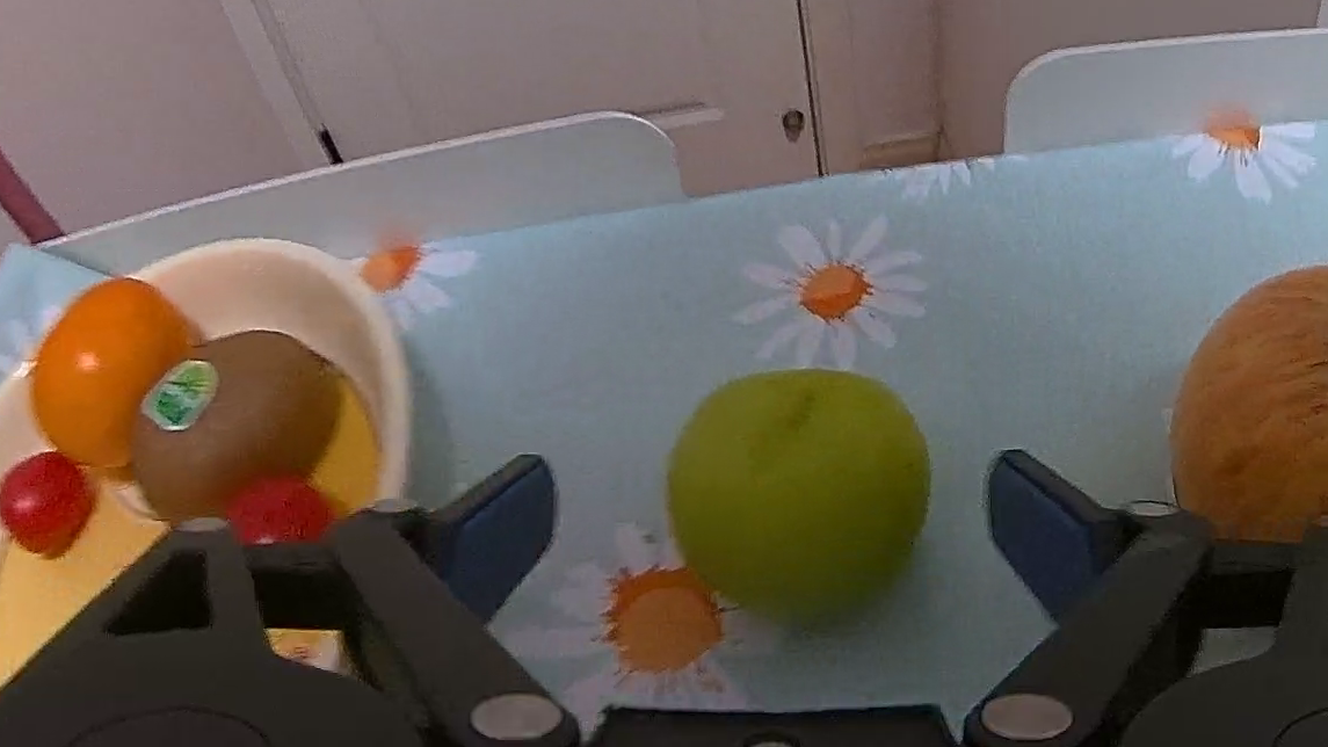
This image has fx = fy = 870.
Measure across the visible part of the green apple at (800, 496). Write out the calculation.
True span ≈ 4.8 cm
Edges: (665, 479), (927, 512)
Span in the image = sqrt((927 - 665)^2 + (512 - 479)^2) = 264 px
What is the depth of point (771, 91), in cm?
127.8
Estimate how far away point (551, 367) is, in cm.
23.7
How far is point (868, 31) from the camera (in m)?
1.220
